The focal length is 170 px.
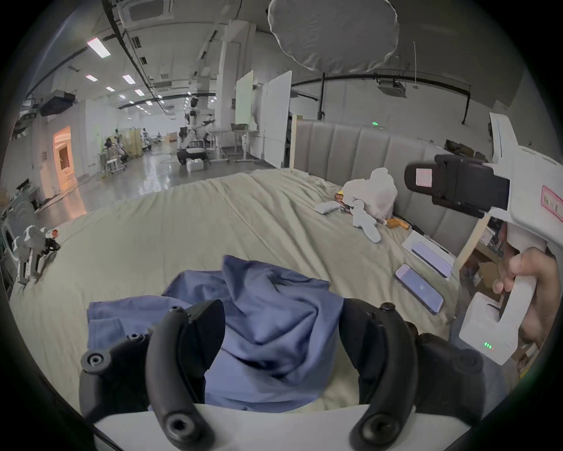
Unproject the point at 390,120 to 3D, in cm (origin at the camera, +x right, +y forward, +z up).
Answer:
(403.0, 449.1, 390.9)

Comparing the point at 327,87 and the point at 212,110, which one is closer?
the point at 212,110

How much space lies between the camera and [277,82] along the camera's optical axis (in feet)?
7.29

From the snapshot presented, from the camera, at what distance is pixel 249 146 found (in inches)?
154.70

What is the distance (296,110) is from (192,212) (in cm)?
910.9

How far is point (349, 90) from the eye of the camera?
17.417ft

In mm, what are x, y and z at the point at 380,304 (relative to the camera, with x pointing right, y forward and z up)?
(207, 286, -167)

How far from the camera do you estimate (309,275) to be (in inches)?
13.74

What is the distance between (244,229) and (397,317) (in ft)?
1.46

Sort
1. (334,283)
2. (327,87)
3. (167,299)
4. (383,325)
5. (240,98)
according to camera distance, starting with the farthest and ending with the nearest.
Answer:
(327,87)
(240,98)
(334,283)
(167,299)
(383,325)

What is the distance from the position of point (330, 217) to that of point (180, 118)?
7090 millimetres

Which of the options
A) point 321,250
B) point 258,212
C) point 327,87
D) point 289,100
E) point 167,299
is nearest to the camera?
point 167,299

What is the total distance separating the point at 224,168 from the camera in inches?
118.87

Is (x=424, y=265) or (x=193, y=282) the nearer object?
(x=193, y=282)

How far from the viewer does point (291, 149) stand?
3.605 feet

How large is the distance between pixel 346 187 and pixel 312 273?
0.46m

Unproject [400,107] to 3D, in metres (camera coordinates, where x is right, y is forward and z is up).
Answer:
(4.234, 3.897, 4.223)

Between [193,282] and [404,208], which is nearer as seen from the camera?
[193,282]

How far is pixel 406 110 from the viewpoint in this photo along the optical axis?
3794 millimetres

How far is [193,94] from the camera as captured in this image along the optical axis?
177.77 inches

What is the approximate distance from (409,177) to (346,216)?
1.484 ft

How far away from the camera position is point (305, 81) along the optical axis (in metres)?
6.06

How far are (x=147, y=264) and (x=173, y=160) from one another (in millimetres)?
4778
